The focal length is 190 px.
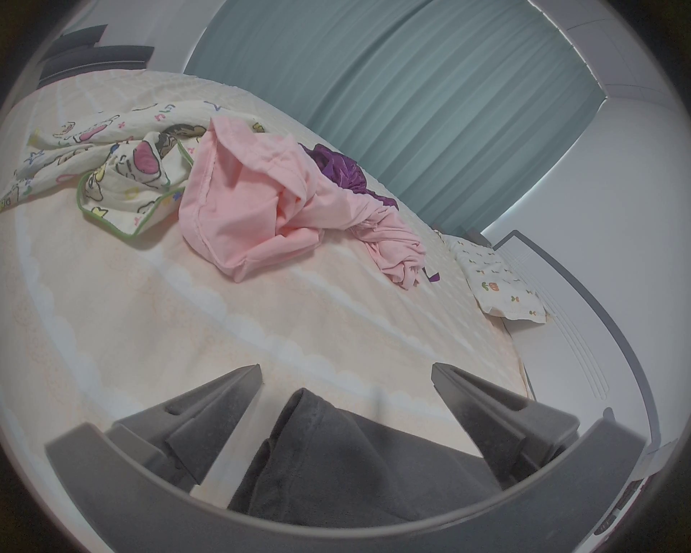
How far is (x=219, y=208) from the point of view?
0.114 metres

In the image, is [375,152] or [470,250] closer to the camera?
[470,250]

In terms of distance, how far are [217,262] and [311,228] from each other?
0.103 m

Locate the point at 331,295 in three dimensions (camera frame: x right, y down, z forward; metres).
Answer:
(-0.013, 0.017, 0.178)

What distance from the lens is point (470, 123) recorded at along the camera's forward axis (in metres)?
0.933

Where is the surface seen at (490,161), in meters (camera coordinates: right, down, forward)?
(1.104, -0.876, 1.050)

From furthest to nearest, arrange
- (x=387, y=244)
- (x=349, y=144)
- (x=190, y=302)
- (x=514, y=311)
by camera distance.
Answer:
(x=349, y=144) > (x=514, y=311) > (x=387, y=244) > (x=190, y=302)

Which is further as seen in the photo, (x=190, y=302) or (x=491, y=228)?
(x=491, y=228)

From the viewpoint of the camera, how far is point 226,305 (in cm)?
10.8

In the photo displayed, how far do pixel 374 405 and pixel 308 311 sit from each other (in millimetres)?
92

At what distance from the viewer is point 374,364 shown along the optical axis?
0.509 feet

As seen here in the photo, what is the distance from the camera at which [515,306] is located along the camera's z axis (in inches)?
23.22

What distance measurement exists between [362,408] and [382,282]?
6.58 inches

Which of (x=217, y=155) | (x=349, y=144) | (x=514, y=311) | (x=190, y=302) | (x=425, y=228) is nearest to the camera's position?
(x=190, y=302)

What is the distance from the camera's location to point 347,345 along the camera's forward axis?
0.151 m

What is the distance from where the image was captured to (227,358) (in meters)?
0.091

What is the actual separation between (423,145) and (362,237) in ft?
4.320

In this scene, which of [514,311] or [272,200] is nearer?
[272,200]

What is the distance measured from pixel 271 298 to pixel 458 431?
25.1cm

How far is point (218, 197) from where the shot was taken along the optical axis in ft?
0.399

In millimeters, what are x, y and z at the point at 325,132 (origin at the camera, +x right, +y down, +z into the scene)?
(-149, -1078, 1182)

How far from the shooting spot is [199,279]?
0.344 ft

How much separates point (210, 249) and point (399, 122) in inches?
59.34
